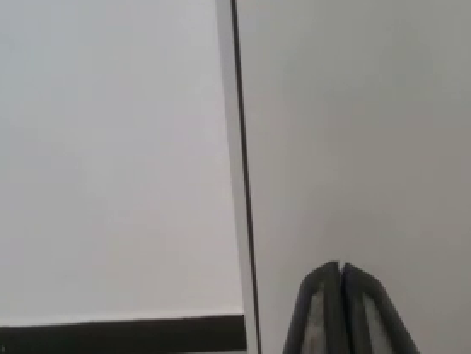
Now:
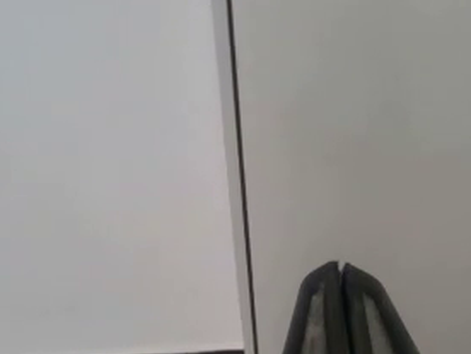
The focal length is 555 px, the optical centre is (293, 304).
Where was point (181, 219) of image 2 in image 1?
[179, 181]
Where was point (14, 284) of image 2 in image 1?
[7, 247]
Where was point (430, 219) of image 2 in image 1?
[442, 189]
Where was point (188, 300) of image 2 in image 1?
[187, 264]
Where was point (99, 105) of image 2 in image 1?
[91, 58]
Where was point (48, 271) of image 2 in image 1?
[42, 234]
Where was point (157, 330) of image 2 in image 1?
[156, 295]
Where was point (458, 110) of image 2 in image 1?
out of view
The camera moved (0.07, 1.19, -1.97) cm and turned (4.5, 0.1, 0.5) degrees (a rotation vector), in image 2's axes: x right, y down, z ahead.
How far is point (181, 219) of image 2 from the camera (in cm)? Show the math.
Same point in image 1: (179, 181)
Lens distortion: small
With the camera's turn undone = (179, 181) rotated by (-4.5, -0.1, -0.5) degrees = (179, 227)
Disparity in y = 227 - 219 = 8 px, too small to triangulate
Estimated depth ≈ 67.9 cm
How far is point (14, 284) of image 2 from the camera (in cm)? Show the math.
Same point in image 1: (7, 247)
Lens distortion: small
With the camera's turn undone = (7, 247) rotated by (-4.5, -0.1, -0.5) degrees = (7, 293)
Disparity in y = 293 - 284 = 9 px, too small to triangulate
Estimated depth ≈ 71.2 cm
